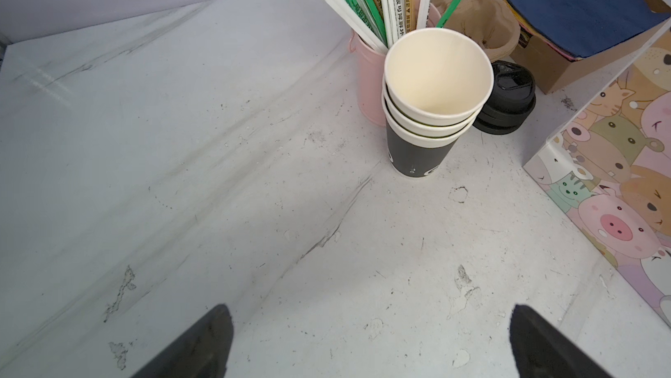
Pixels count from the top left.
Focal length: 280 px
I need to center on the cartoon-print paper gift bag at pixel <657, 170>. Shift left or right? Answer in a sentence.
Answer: To center on the cartoon-print paper gift bag at pixel <657, 170>, the arm must translate right.
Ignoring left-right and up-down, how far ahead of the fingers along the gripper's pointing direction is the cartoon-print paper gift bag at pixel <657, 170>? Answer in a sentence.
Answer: Looking down the gripper's axis, the fingertips are behind the cartoon-print paper gift bag at pixel <657, 170> by 12.7 cm.
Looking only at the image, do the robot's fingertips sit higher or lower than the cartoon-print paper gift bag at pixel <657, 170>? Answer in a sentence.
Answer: In the image, the robot's fingertips appear lower than the cartoon-print paper gift bag at pixel <657, 170>.
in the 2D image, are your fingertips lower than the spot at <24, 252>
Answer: Yes.
